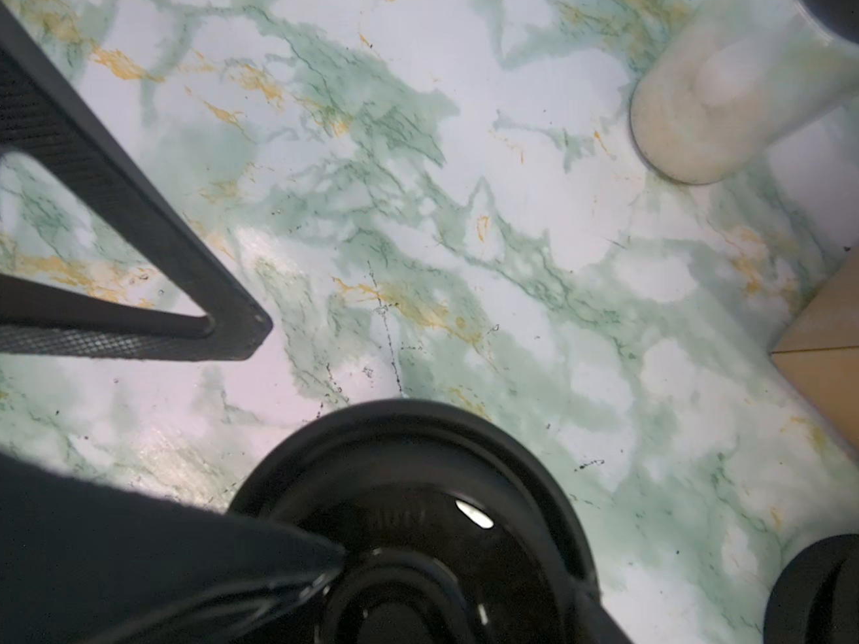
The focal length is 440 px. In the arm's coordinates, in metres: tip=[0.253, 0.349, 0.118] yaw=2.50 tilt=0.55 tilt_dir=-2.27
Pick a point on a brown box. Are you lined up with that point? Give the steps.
Brown box: at (845, 354)
Spot straight below the gripper: (389, 604)
Gap right in the picture ≈ 0.187 m
Gap up in the picture ≈ 0.056 m
Picture right, in the arm's axes = (cos(yaw), sin(yaw)) = (cos(2.50), sin(2.50)) = (-0.801, 0.598)
Picture up, in the arm's axes = (-sin(yaw), cos(yaw)) = (-0.598, -0.801)
Move = gap right · picture right + gap up · picture up = 0.187 · (-0.801, 0.598) + 0.056 · (-0.598, -0.801) = (-0.183, 0.067) m
Goal = tip + move = (0.253, 0.349) + (-0.183, 0.067) = (0.070, 0.416) m
Distance to move = √((-0.183)² + 0.067²) = 0.195 m
Lined up (within 0.02 m)? 0.195 ≥ 0.02, so no
